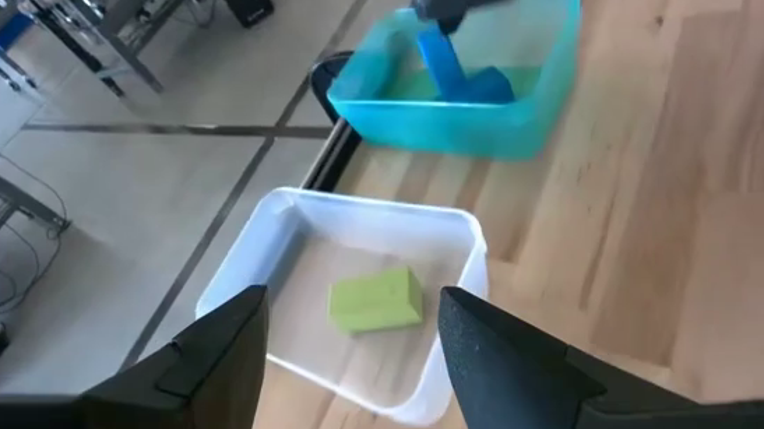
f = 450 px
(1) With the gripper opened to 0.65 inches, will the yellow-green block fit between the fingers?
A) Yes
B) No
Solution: B) No
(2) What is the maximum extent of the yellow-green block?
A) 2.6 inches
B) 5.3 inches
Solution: A) 2.6 inches
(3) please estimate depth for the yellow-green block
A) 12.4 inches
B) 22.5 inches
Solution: A) 12.4 inches
